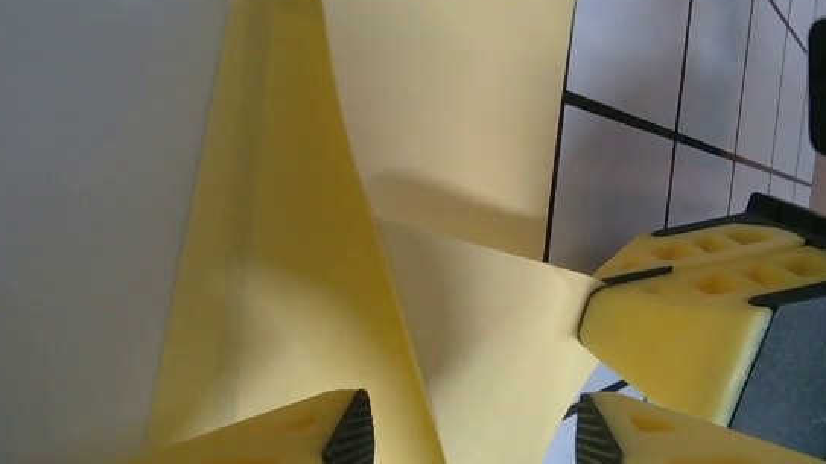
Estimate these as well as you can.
Question: Estimate the left/right move needed to align the gripper with the sheet at (x=440, y=60). Report lengths in centimetres. Digits only. Positive means right.
Answer: -0.7

Question: how much further forward from the gripper tips to the sheet at (x=440, y=60)
Report lengths in centimetres. Digits only.
Answer: 6.2

Question: In the wrist camera, up or down from the end effector centerline, how far is the sheet at (x=440, y=60) (centimetres)? Digits only. Count up as positive.
Answer: 4.1

